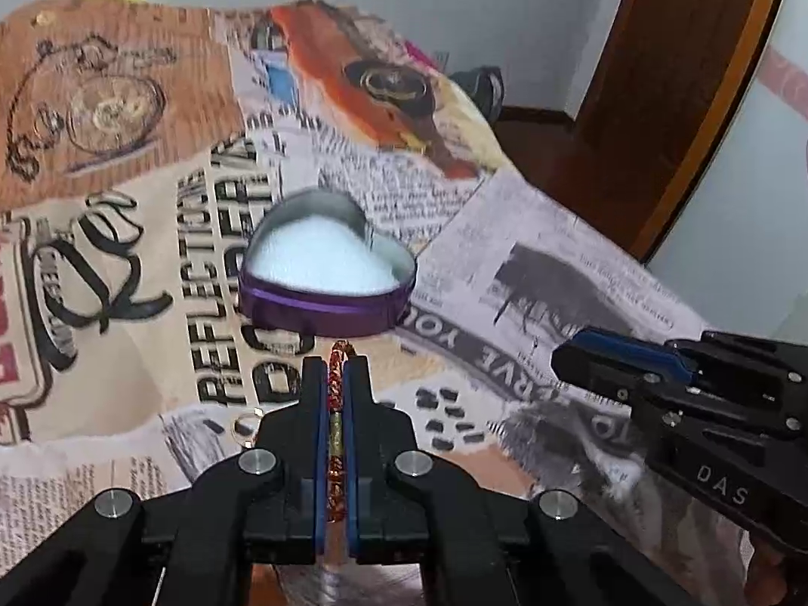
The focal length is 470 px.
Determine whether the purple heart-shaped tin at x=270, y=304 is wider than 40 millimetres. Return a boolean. true
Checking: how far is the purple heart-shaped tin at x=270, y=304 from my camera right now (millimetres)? 247 millimetres
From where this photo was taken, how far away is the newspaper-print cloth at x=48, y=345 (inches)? 9.3 inches
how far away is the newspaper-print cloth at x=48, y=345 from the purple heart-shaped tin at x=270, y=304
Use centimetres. 14.0 centimetres
